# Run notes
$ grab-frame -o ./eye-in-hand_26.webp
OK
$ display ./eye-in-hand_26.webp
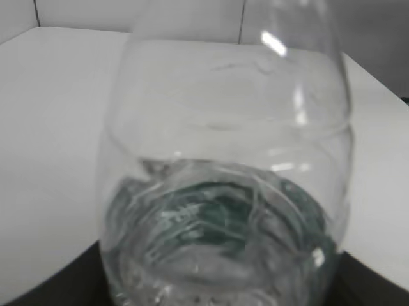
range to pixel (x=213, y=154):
29.2 centimeters
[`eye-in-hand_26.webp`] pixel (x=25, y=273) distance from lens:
18.3 centimeters
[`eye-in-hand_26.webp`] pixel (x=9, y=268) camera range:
18.4 centimeters
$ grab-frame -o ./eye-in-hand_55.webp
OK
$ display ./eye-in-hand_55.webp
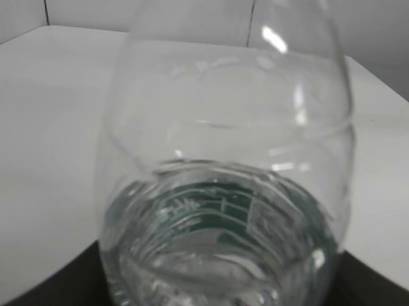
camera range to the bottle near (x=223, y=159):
28.5 centimeters
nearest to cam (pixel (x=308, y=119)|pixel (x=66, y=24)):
pixel (x=308, y=119)
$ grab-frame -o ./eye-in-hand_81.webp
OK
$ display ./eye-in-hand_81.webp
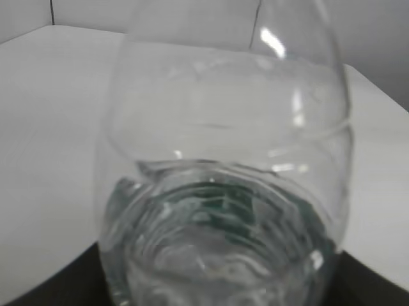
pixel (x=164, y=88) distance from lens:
43.2 centimeters
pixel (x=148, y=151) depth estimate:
29.6 centimeters
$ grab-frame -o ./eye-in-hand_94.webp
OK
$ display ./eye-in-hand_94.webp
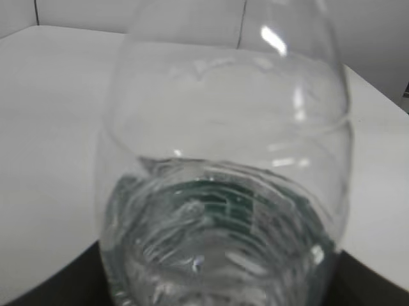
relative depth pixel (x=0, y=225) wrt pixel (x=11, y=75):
-21.6 centimeters
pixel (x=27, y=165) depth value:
25.2 centimeters
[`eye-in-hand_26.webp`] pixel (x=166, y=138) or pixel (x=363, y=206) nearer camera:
pixel (x=363, y=206)
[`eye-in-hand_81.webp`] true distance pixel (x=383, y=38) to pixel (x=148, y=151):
55.2 centimeters
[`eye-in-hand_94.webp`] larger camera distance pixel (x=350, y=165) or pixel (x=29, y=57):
pixel (x=29, y=57)
